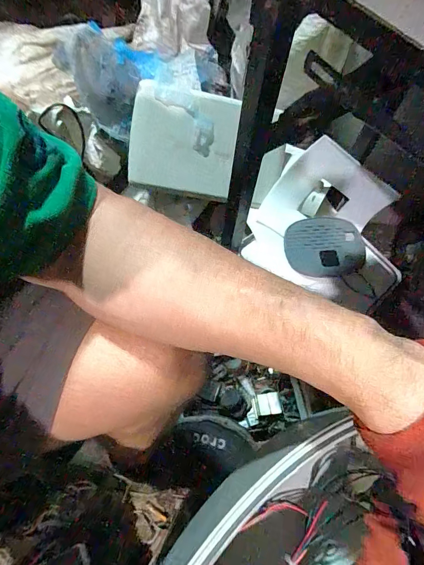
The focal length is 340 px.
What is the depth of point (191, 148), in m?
0.76
